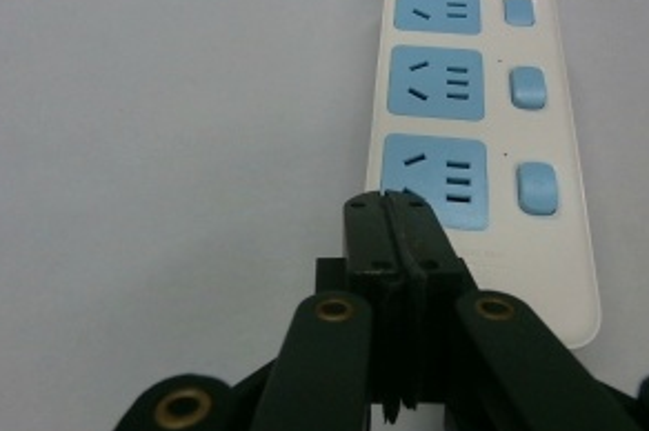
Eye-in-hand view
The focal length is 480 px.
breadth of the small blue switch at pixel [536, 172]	1.3 cm
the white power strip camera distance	16.8 cm
